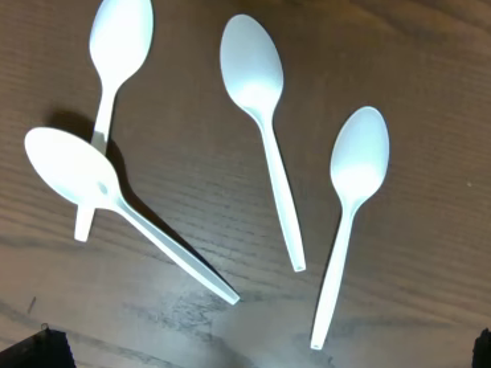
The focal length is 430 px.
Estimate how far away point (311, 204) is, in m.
0.29
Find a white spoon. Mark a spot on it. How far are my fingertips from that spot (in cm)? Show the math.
Where the fingertips would meet: at (263, 354), depth: about 9.5 cm
White spoon: at (252, 68), depth: about 26.6 cm
Ahead = object depth - fingertip depth = 26.6 - 9.5 = 17.1 cm
Right of the fingertips: about -0.9 cm
Down from the fingertips: about -11.7 cm
Straight-line distance = sqrt(ahead^2 + right^2 + down^2) = sqrt(17.1^2 + (-0.9)^2 + (-11.7)^2) = 20.7 cm
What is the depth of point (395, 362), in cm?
30.7
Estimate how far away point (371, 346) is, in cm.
30.4
